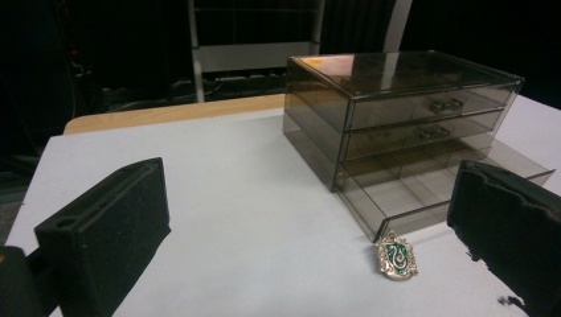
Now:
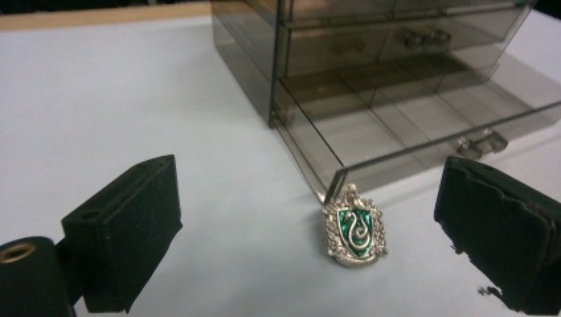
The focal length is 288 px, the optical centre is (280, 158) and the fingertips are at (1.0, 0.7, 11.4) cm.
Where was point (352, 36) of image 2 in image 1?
[386, 134]
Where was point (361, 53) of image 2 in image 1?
[392, 144]
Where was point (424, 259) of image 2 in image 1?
[443, 278]
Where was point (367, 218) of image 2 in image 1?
[403, 250]
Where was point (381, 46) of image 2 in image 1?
[404, 140]
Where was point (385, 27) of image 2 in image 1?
[407, 128]
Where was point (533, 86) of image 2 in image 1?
[518, 163]
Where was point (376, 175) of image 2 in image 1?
[407, 224]
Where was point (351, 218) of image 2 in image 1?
[393, 249]
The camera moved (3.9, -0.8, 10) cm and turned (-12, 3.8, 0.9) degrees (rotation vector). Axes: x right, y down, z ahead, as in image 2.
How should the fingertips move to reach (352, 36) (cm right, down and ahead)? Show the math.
Same point in image 1: (386, 134)
Lens distortion: small
Corrected for the turn = (386, 134) rotated by (12, -3.8, -0.9) degrees = (368, 71)
Parallax in y = 71 - 36 = 35 px
Pixels from centre = 71 - 158 = -87 px
Depth = (focal length × move down - pixels from centre × move ahead) / parallax = (288 × (-0.8) - (-87) × 10) / 35 = (-230.4 - (-870)) / 35 = 639.6 / 35 = 18.3 cm
Right of the camera = (x - centre x) × depth / focal length = (352 - 280) × 18.3 / 288 = 4.6 cm
Down from the camera = (y - centre y) × depth / focal length = (36 - 158) × 18.3 / 288 = -7.8 cm
From the fingertips = (right, down, depth) - fingertips = (4.6, -7.8, 18.3) - (1.0, 0.7, 11.4) = (3.6, -8.5, 6.9) cm
Between the fingers? no
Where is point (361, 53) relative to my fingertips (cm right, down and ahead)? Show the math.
Same point in image 1: (392, 144)
Lens distortion: small
Corrected for the turn = (392, 144) rotated by (12, -3.8, -0.9) degrees = (373, 81)
Parallax in y = 81 - 53 = 28 px
Pixels from centre = 81 - 158 = -77 px
Depth = (focal length × move down - pixels from centre × move ahead) / parallax = (288 × (-0.8) - (-77) × 10) / 28 = (-230.4 - (-770)) / 28 = 539.6 / 28 = 19.3 cm
Right of the camera = (x - centre x) × depth / focal length = (361 - 280) × 19.3 / 288 = 5.4 cm
Down from the camera = (y - centre y) × depth / focal length = (53 - 158) × 19.3 / 288 = -7.0 cm
From the fingertips = (right, down, depth) - fingertips = (5.4, -7.0, 19.3) - (1.0, 0.7, 11.4) = (4.4, -7.7, 7.9) cm
Between the fingers? no
